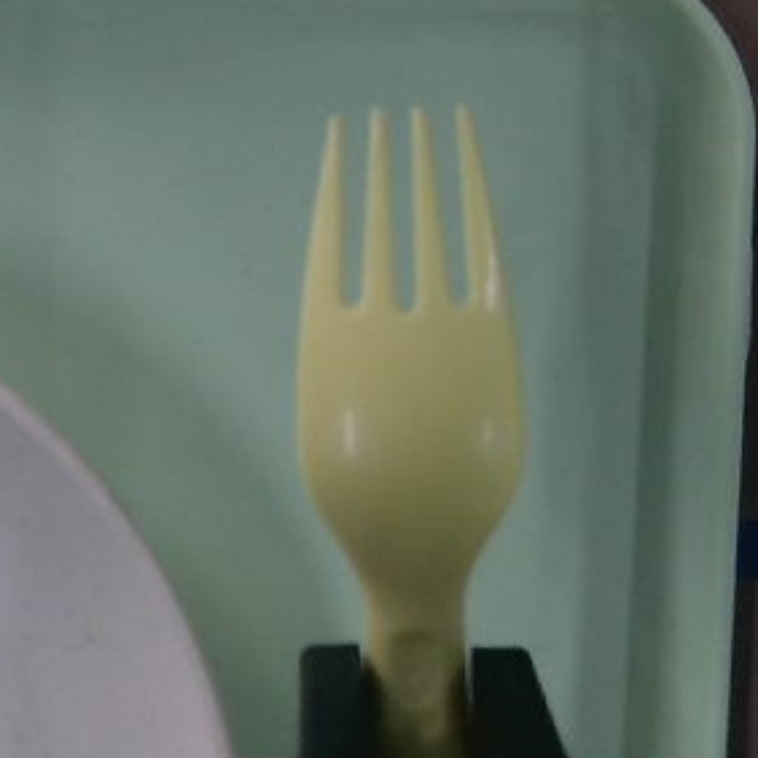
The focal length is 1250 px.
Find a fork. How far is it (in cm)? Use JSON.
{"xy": [409, 388], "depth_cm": 15.3}
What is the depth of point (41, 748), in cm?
22.0
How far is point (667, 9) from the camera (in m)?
0.222
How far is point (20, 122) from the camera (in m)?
0.234
